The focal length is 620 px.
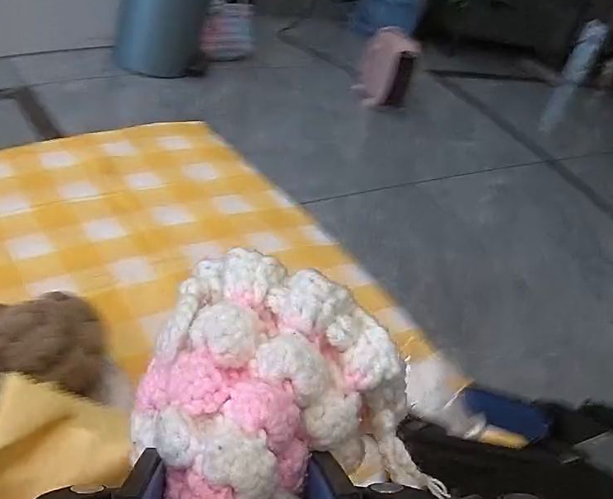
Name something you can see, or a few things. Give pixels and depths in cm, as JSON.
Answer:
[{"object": "yellow-and-white checked cloth", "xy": [42, 228], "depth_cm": 43.6}, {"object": "pink-and-white crocheted pouch", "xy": [248, 426], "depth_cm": 12.0}]

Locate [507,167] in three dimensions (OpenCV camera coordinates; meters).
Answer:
(0.631, -0.263, 1.852)

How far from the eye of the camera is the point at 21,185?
1.531ft

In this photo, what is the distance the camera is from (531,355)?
3.829 feet

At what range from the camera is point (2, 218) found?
431 millimetres

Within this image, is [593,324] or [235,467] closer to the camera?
[235,467]

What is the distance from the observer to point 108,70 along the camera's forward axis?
1.556 metres

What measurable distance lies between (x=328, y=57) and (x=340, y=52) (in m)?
0.112

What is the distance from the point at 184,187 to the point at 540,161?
176.0 cm

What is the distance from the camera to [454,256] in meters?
1.348

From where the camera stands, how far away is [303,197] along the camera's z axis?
133.4cm

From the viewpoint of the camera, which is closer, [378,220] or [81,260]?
[81,260]

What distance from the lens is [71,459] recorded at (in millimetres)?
256

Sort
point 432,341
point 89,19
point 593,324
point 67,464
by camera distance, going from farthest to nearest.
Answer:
point 89,19, point 593,324, point 432,341, point 67,464

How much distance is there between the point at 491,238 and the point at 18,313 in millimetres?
1324

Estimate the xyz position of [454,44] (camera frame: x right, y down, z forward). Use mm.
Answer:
(685, -944, 2663)

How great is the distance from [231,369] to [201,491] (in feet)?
0.088

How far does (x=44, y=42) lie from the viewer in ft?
4.995
